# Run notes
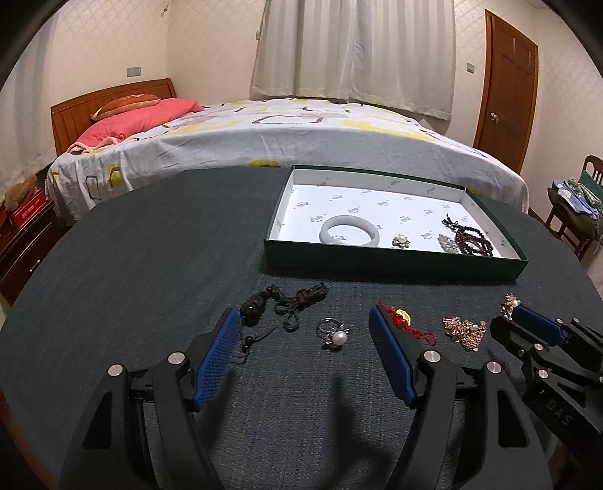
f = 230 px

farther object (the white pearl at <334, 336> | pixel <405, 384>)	the white pearl at <334, 336>
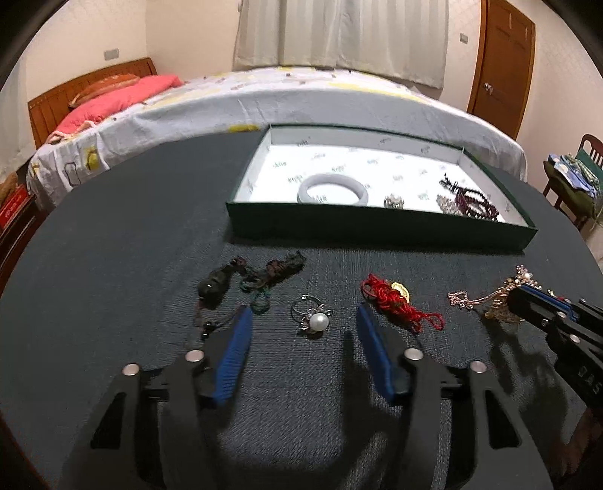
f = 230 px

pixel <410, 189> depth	9.7 in
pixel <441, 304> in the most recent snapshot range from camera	5.7 in
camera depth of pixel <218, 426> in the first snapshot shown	4.4 in
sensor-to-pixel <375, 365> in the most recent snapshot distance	3.1 in
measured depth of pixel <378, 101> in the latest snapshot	16.3 in
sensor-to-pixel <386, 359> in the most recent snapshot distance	2.9 in
